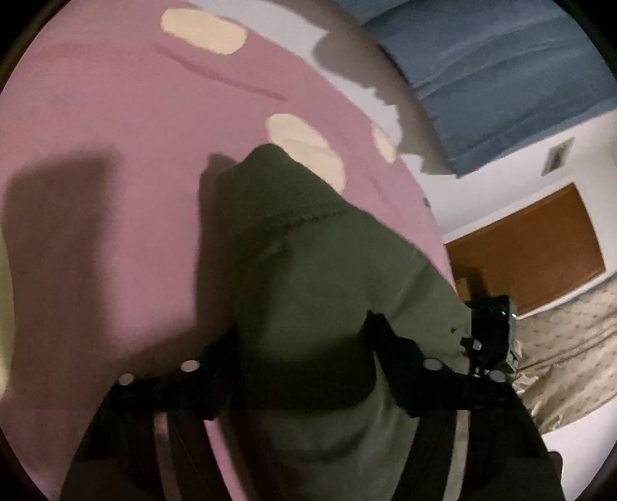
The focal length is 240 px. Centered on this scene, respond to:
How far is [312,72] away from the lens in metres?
0.280

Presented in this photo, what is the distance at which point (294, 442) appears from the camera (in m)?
0.076

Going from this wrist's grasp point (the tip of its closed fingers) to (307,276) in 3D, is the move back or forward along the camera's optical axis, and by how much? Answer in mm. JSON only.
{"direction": "back", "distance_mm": 38}

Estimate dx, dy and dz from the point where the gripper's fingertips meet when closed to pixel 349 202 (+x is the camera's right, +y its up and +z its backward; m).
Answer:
(0.044, 0.096, -0.118)

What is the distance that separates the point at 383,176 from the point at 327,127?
13.8 cm

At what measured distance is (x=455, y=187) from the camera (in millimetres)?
1114

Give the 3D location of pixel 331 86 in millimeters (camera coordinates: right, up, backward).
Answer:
(36, 283, -312)

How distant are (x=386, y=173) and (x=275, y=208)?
34.0cm

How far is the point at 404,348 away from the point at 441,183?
125.4cm

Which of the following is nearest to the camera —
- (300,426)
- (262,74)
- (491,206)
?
(300,426)

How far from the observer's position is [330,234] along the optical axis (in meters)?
0.101

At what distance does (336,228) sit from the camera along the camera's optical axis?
0.103m

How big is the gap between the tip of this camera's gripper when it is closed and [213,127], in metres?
0.142

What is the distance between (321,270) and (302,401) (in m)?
0.053

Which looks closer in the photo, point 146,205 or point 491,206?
point 146,205

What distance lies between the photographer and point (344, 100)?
0.331 metres

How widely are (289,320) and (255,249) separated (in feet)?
0.111

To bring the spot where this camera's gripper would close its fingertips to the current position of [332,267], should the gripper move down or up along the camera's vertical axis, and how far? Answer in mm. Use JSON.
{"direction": "up", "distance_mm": 31}

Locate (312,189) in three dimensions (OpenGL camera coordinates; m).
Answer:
(0.001, 0.032, -0.104)

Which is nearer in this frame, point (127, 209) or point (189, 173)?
point (127, 209)

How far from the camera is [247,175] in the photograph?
0.110m

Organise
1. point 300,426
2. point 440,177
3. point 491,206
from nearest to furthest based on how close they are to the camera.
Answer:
point 300,426 → point 440,177 → point 491,206

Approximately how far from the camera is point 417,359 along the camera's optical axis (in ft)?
0.235

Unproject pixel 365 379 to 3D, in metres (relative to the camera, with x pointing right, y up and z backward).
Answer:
(0.024, -0.051, -0.088)

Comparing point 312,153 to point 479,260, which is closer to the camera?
point 312,153

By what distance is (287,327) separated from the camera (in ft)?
0.287

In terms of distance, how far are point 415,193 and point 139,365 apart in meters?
0.609
